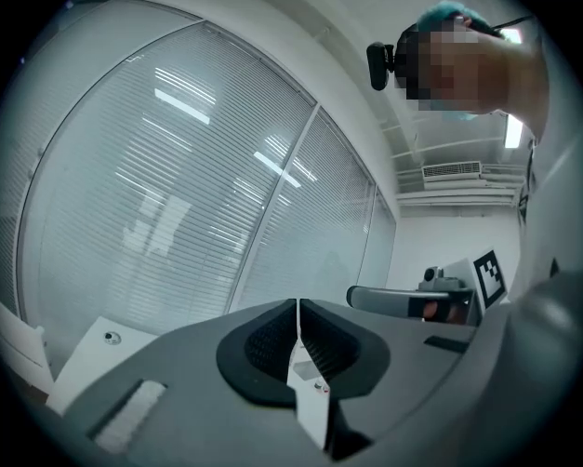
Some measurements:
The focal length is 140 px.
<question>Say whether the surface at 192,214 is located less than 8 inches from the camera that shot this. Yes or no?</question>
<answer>no</answer>
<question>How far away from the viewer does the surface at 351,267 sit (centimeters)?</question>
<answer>The camera is 114 centimeters from the surface at 351,267.</answer>
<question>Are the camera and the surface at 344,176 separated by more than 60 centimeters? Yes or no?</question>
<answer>yes</answer>
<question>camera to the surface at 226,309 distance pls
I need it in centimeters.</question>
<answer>56 centimeters from the camera.</answer>
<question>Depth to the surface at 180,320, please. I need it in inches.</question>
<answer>Looks like 17 inches.</answer>
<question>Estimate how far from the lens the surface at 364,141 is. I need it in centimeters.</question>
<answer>Roughly 126 centimeters from the viewpoint.</answer>
